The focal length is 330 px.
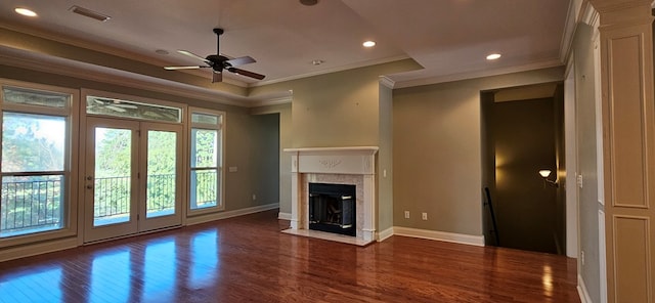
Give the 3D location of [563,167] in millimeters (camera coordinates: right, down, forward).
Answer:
(3640, 245, 5055)

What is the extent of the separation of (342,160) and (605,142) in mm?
3578

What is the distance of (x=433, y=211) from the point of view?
5289 millimetres

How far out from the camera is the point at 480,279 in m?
3.54

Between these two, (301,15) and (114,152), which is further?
(114,152)

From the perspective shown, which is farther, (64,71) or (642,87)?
(64,71)

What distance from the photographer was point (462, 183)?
5.07 m

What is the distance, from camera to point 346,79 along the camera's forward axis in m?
5.46

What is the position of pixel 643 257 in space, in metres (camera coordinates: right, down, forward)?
(1.96, 0.66, 2.03)

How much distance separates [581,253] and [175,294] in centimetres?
403

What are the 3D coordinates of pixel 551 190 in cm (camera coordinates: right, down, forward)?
(475, 84, 696)

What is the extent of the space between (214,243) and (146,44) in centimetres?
303

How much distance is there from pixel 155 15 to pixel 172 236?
356 cm

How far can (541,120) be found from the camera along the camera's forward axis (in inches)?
276

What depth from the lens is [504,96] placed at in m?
7.05

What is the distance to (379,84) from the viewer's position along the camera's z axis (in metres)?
5.15

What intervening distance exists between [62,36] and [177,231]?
344cm

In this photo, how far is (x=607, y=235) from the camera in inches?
84.0

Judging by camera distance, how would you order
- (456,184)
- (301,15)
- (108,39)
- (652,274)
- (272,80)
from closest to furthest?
(652,274), (301,15), (108,39), (456,184), (272,80)

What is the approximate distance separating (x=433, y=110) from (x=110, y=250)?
530cm

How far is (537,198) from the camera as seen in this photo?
7.05 meters

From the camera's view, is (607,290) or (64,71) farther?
(64,71)

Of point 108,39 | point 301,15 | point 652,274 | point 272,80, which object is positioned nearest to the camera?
point 652,274
